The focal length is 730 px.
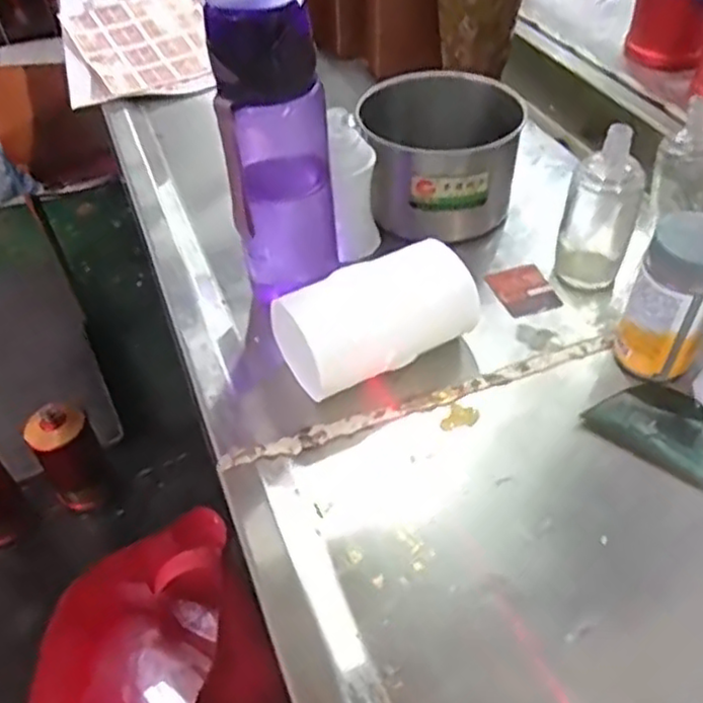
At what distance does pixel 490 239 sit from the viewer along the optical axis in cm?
64.4

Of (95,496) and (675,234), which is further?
(95,496)

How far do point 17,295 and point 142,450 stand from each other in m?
0.590

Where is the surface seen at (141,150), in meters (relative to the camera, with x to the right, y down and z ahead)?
(-0.229, -0.219, 0.790)

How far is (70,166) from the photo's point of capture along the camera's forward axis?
49.33 inches

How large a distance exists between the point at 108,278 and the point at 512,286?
1.446m

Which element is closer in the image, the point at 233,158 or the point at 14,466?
the point at 233,158

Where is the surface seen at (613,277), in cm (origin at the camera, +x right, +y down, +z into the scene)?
(20.9, -5.9, 57.8)

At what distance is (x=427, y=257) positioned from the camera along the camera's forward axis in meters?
0.497

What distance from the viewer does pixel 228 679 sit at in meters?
0.658

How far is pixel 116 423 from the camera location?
124.6 cm

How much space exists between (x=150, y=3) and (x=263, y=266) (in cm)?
56.5

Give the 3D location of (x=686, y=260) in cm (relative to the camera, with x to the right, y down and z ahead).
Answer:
(20.5, -5.5, 44.4)

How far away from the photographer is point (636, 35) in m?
0.796

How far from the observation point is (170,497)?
3.748ft

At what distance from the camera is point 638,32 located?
0.792 metres

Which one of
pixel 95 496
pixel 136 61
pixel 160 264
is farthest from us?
pixel 95 496

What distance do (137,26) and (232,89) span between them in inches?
22.14

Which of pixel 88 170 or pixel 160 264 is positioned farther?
pixel 88 170

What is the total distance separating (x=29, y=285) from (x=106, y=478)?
0.580 m

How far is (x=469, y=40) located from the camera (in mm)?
755

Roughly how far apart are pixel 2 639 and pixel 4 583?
3.12 inches

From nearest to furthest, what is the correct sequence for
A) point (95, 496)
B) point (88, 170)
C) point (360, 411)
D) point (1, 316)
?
point (360, 411) → point (95, 496) → point (88, 170) → point (1, 316)
